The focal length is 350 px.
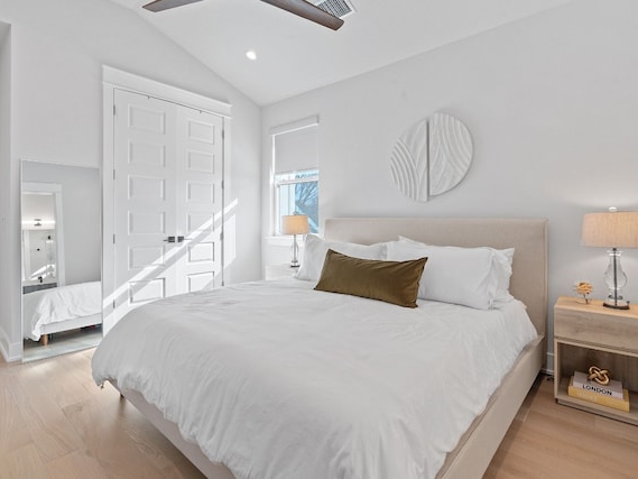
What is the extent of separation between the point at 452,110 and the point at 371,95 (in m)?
0.91

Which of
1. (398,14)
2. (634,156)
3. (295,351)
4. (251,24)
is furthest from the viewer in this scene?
(251,24)

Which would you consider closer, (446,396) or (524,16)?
(446,396)

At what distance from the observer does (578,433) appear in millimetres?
1844

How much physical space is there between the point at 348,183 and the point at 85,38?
2.84 metres

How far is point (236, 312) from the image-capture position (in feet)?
6.47

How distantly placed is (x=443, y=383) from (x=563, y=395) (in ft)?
4.83

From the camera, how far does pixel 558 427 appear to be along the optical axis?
74.8 inches

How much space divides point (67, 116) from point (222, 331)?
114 inches

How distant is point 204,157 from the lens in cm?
422

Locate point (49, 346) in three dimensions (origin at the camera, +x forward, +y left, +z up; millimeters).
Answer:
(3168, 2366, -938)

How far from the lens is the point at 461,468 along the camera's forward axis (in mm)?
1213

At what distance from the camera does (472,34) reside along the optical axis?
282 centimetres

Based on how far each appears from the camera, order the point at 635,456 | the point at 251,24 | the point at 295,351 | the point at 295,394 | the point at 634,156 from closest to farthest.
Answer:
1. the point at 295,394
2. the point at 295,351
3. the point at 635,456
4. the point at 634,156
5. the point at 251,24

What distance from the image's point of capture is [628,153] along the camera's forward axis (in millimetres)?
2207

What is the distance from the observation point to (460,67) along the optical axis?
2923 mm

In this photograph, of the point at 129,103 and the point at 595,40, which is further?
the point at 129,103

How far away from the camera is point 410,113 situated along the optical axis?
327 cm

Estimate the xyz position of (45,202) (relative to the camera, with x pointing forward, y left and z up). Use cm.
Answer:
(320, 243, 33)

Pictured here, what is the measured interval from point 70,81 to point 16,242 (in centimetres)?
152

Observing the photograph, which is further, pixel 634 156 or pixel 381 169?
pixel 381 169

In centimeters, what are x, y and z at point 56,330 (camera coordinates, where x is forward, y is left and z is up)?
(324, 236, -82)

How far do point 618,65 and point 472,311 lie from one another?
1.93m
